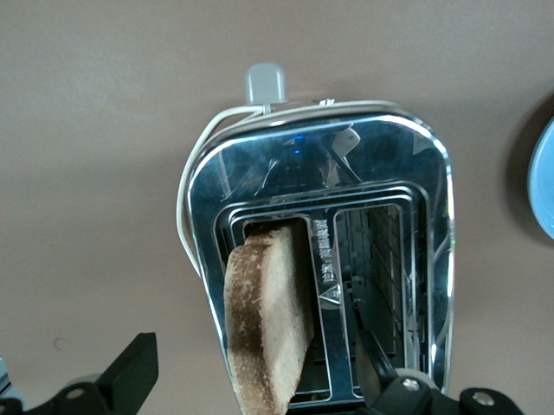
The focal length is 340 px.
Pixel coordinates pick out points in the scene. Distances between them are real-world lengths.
[request] What distance separates the spot at pixel (290, 73) from the spot at pixel (80, 232)?
[reply] Approximately 12.0 inches
[request] Work out how far the spot at pixel (325, 316) is from the toaster at pixel (260, 165).
[reply] Approximately 4.1 inches
[request] Camera-to-spot at pixel (229, 220) range?
[reply] Approximately 7.6 inches
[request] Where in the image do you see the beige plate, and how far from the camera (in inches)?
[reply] Beige plate not found
